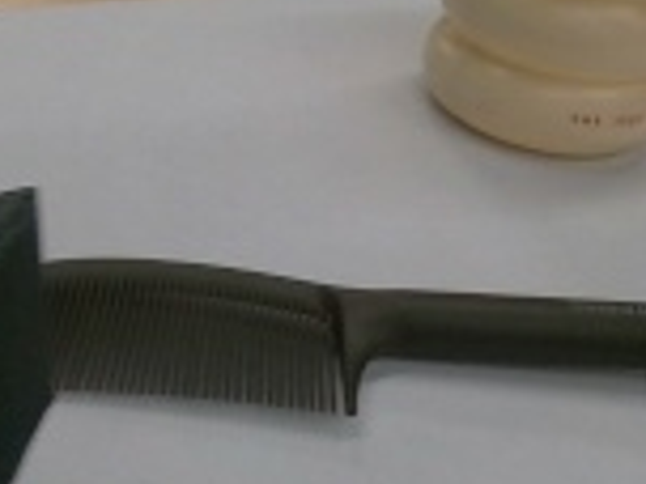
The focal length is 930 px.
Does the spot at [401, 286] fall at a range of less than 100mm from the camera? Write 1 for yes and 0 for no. 0
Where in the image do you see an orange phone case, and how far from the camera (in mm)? I don't see an orange phone case.
